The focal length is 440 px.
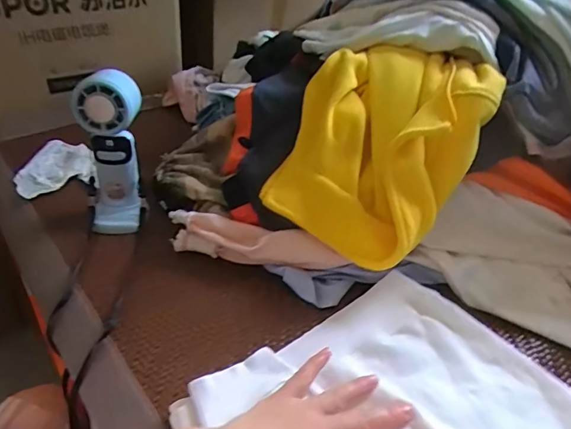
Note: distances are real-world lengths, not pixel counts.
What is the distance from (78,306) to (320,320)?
23.9 cm

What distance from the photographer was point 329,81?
0.50 meters

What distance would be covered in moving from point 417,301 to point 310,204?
15.0cm

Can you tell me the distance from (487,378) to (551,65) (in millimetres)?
341

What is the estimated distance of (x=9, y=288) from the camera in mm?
1123

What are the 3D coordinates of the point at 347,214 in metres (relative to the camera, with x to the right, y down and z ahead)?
(0.065, 0.000, 0.458)

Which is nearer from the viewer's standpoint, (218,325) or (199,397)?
(199,397)

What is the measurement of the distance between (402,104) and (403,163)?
77mm

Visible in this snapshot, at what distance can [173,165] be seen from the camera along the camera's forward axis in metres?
0.56

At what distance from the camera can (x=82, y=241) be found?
50.6 cm

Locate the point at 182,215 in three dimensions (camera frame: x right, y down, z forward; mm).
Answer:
(-116, 2, 495)

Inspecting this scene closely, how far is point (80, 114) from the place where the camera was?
45.0 centimetres

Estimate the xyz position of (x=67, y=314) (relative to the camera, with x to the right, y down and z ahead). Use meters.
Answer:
(-0.215, 0.099, 0.434)

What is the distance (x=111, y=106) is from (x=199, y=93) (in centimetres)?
35.7

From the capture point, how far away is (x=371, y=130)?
47.5 centimetres

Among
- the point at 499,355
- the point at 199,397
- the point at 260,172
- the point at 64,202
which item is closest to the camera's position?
the point at 199,397

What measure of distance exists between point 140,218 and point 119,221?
2.8 centimetres

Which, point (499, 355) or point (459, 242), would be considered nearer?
point (499, 355)

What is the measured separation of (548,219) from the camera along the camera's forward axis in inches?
19.52

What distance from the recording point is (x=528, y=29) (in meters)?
0.50

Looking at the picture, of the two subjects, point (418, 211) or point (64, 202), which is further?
point (64, 202)

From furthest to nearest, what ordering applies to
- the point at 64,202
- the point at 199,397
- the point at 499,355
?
the point at 64,202, the point at 499,355, the point at 199,397

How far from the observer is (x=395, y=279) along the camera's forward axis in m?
0.47
